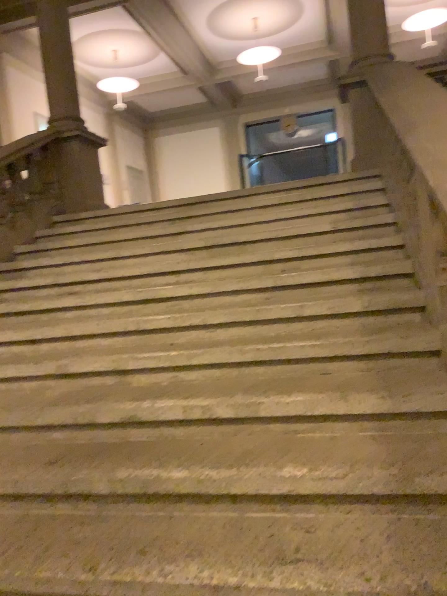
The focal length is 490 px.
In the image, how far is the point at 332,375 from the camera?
216 centimetres

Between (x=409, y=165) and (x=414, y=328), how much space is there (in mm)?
1019

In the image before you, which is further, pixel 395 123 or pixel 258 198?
pixel 258 198

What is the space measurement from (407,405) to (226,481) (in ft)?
2.40

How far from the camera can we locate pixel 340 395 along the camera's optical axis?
6.38 feet

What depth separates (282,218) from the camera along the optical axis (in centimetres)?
383

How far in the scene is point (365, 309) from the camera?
2.53m

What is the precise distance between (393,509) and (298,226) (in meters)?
2.36

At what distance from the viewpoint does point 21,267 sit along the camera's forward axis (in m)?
3.89

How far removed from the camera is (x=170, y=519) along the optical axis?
171 centimetres

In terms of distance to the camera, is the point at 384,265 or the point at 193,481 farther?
the point at 384,265

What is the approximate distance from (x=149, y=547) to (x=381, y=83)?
3.25 metres

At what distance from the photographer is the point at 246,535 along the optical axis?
1.55 m

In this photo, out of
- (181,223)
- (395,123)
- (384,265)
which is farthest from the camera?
(181,223)

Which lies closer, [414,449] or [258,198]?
[414,449]

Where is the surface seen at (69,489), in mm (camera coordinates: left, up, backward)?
(573, -742, -1858)

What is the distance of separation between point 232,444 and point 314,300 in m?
1.08

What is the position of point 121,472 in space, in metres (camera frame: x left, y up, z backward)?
(0.38, -0.68, -1.85)

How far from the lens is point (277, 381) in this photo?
85.0 inches

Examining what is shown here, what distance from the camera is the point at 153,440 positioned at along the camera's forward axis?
2.02 m

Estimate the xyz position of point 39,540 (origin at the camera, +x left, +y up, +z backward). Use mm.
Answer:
(621, -845, -1681)

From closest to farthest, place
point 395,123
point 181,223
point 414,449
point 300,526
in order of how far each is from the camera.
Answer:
1. point 300,526
2. point 414,449
3. point 395,123
4. point 181,223

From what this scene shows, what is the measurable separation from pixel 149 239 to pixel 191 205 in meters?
0.76
